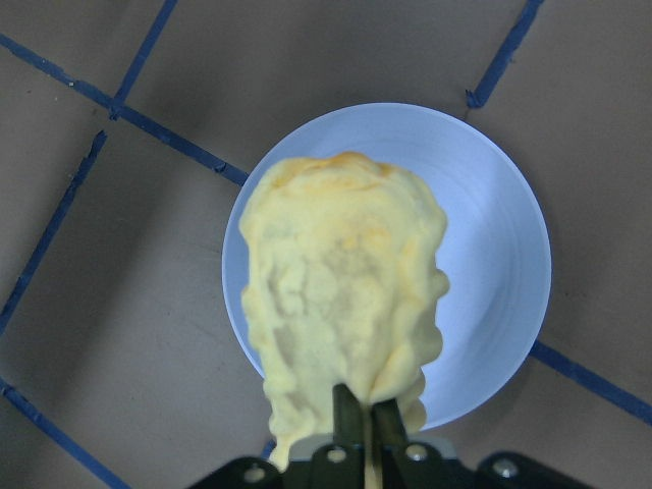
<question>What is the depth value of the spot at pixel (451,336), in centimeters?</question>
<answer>29.3 cm.</answer>
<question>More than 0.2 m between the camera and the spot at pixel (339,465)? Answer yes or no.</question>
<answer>No.</answer>
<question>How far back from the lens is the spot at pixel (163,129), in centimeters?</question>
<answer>35.9 cm.</answer>
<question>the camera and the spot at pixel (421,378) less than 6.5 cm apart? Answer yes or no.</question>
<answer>No.</answer>
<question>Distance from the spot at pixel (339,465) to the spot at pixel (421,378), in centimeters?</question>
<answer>4.6 cm.</answer>
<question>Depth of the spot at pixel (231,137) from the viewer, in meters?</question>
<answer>0.346 m.</answer>
